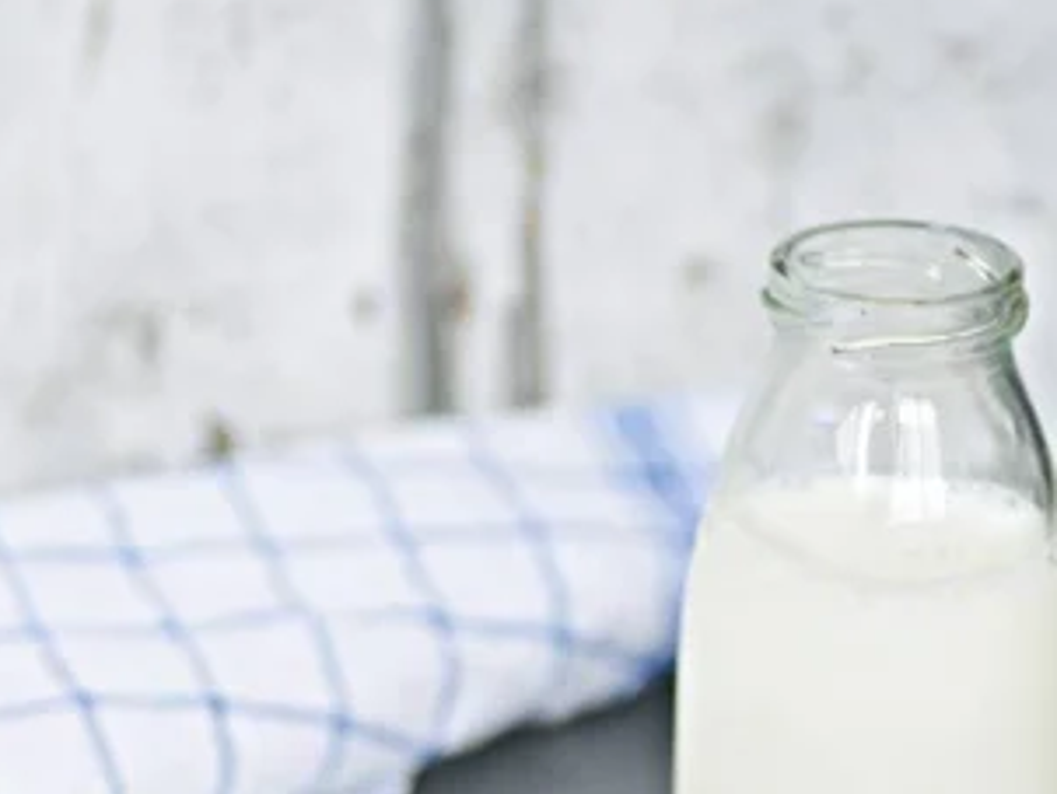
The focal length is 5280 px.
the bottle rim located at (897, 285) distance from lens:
96cm
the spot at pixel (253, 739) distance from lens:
112cm
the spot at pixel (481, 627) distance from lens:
118cm
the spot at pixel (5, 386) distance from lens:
127cm
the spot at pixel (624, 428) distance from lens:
127cm
